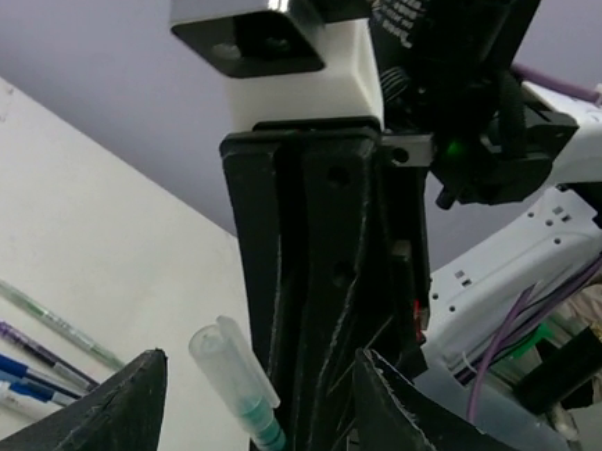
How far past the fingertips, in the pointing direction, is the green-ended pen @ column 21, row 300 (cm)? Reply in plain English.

Along the gripper's pointing direction, the green-ended pen @ column 21, row 300 lies ahead of the fingertips by 19.7 centimetres.

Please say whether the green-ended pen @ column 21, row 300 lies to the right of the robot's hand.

No.

